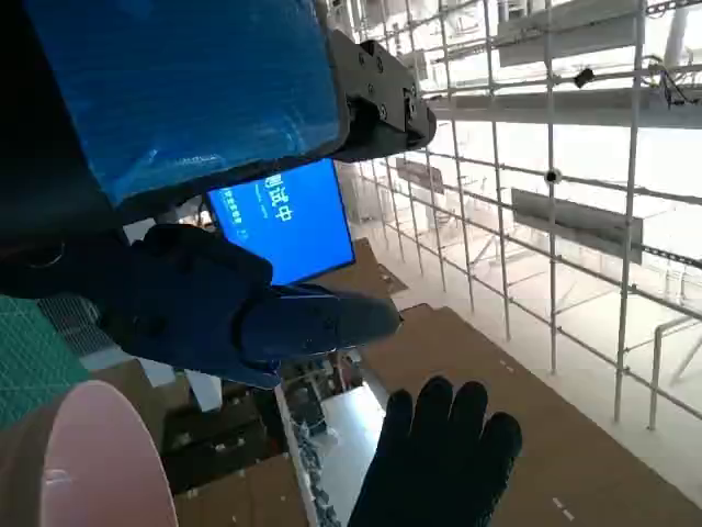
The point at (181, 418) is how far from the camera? 109.7 inches
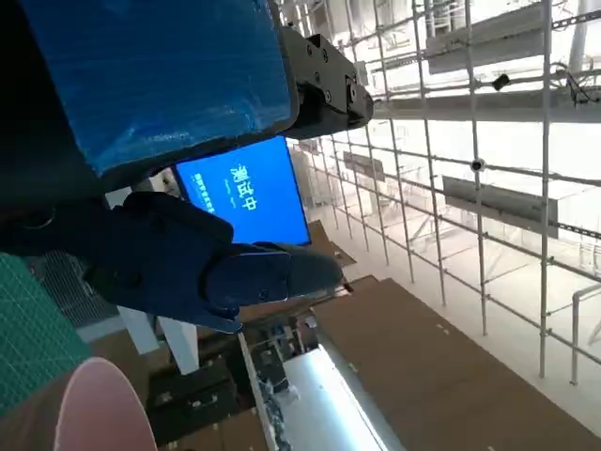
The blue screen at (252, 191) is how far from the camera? 44.9 inches
